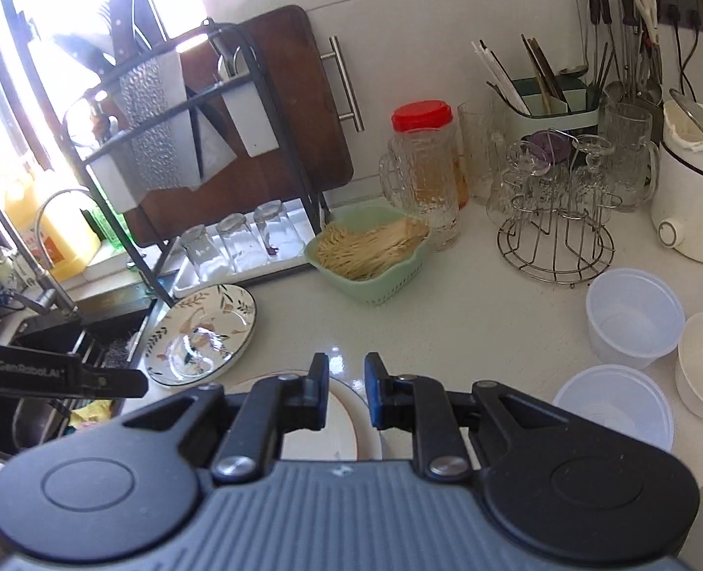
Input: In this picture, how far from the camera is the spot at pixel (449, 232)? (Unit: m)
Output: Roughly 0.47 m.
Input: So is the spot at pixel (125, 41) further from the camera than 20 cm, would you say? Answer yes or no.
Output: yes
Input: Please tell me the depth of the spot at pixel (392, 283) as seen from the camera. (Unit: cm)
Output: That's 42 cm.
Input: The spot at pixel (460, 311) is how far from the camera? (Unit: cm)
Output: Looks like 41 cm.
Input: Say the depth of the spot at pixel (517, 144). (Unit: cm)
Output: Approximately 40 cm.
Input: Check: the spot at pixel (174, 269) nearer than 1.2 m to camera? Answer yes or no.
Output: yes
